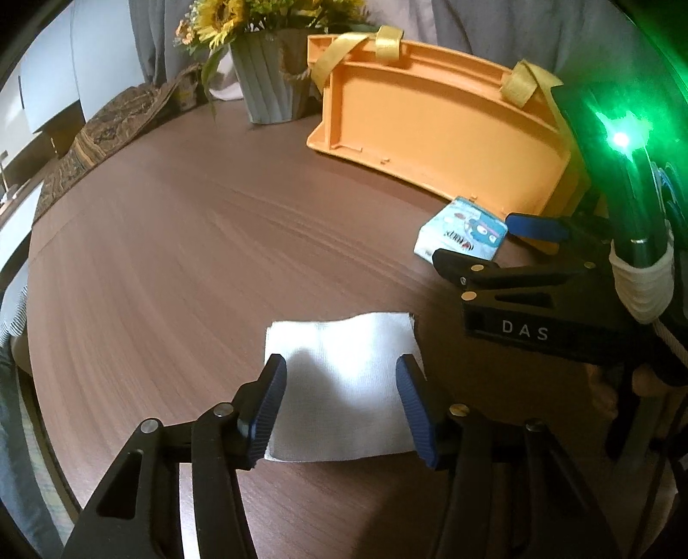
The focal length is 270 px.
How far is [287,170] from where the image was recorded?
254mm

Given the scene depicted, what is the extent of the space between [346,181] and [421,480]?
0.249 m

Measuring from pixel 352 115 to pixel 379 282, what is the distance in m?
0.178

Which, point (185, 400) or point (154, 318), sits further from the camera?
point (154, 318)

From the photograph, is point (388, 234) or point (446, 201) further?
point (446, 201)

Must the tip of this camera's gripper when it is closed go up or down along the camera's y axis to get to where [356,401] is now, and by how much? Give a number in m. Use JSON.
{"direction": "down", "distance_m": 0.018}

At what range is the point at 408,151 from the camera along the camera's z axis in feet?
0.727

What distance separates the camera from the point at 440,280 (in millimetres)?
176

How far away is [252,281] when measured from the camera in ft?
0.548

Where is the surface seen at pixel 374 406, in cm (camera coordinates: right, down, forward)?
(1.6, 5.6, 12.0)

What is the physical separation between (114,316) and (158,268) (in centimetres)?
5.3

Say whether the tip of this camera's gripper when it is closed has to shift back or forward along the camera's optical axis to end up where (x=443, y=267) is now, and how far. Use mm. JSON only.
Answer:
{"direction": "forward", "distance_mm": 19}

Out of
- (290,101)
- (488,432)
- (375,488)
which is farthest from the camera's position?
(290,101)

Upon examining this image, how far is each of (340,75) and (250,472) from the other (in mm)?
306

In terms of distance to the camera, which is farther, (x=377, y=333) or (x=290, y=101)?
(x=290, y=101)

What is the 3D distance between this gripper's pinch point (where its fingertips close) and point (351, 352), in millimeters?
9

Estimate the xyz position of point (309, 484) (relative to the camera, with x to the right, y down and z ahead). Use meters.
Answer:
(-0.015, 0.091, 0.101)

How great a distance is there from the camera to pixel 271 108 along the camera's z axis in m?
0.328

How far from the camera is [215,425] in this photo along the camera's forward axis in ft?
0.219

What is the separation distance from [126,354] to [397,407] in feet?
0.559

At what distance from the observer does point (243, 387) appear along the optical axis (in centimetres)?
8.8

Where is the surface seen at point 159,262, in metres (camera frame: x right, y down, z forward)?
(-0.145, -0.024, 0.174)

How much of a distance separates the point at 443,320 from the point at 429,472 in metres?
0.091

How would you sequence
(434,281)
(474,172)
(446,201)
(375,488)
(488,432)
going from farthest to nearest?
(446,201) > (474,172) > (434,281) > (375,488) > (488,432)

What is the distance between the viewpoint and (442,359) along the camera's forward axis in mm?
142

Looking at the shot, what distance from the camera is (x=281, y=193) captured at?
0.747ft

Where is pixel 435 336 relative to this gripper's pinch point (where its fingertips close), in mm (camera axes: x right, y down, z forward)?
(57, -9, 20)
